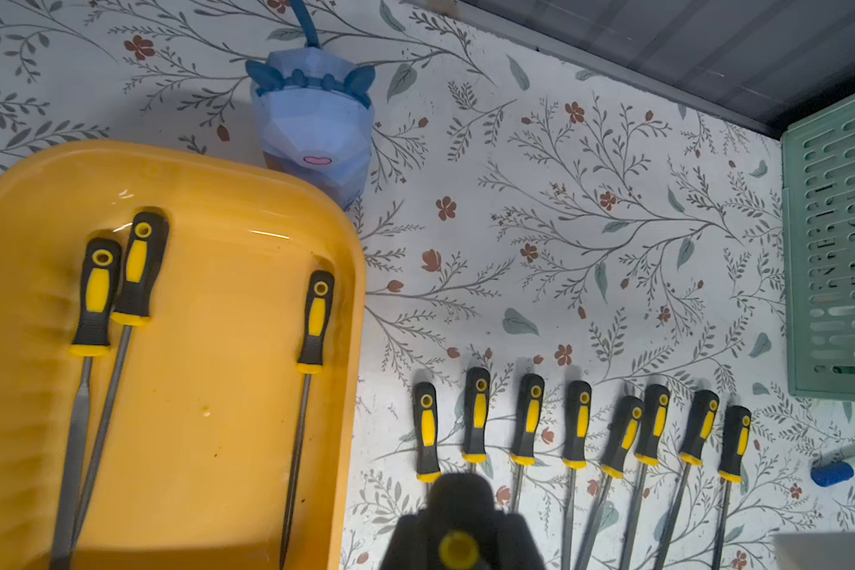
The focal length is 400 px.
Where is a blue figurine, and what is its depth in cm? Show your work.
Location: (312, 126)
Opposite edges: (251, 79), (373, 82)
Size in pixels = sqrt((373 - 251)**2 + (82 - 79)**2) = 122 px
True size ~ 5.3 cm
Distance = focal length * true size / size in pixels = 400 * 5.3 / 122 = 17.4 cm
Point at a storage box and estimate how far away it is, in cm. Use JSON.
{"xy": [208, 423], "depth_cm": 24.0}
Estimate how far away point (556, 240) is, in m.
0.324
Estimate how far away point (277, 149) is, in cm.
20.1
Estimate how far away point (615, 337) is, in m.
0.333
